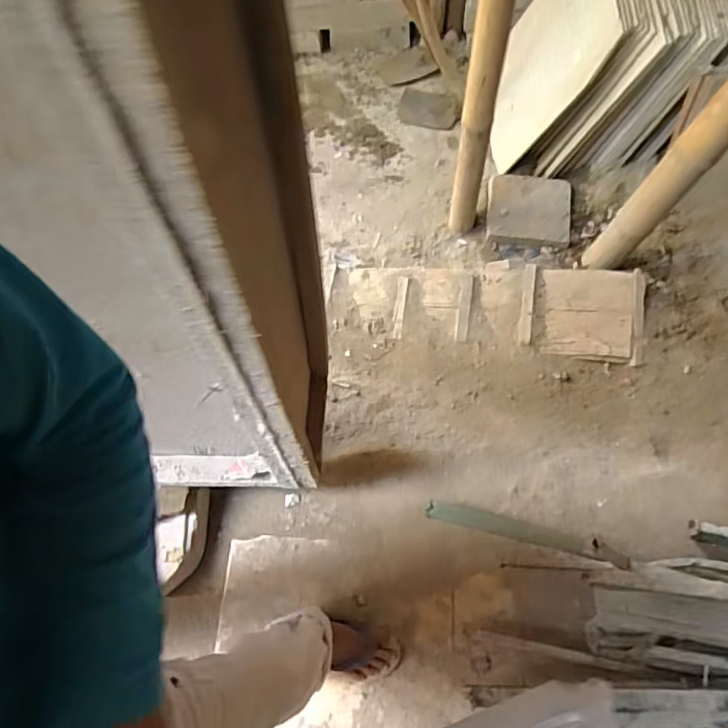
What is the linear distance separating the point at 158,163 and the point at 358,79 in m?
2.489

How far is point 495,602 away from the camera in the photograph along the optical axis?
1.292 meters

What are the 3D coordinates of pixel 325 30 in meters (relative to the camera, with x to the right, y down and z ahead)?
(-0.175, -1.523, 2.575)

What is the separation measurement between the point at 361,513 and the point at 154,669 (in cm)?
97.8

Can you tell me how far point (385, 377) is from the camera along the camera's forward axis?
1.698 metres

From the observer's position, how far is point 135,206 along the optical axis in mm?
384

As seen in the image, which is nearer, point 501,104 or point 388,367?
point 388,367

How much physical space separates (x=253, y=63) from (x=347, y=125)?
6.138ft

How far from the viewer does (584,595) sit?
1261 millimetres

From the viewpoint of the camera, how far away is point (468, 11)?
239.7 cm

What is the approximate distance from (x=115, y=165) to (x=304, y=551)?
1117mm

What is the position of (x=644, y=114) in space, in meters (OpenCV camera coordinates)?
(0.891, -0.795, 1.792)

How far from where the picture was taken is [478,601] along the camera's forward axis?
4.249 feet

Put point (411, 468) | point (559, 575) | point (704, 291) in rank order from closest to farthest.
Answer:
point (559, 575), point (411, 468), point (704, 291)

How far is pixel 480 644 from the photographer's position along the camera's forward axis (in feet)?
4.023

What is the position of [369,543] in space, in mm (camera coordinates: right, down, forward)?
(13, 417, 1307)

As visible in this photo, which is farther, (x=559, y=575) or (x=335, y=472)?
(x=335, y=472)

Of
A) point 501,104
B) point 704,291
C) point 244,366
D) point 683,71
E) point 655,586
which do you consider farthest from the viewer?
point 501,104

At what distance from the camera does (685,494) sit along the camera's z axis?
1.442m

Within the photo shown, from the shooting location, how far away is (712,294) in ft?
5.877

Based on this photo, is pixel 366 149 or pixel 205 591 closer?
pixel 205 591

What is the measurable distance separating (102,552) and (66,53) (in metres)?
0.297

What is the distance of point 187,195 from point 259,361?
0.890 feet
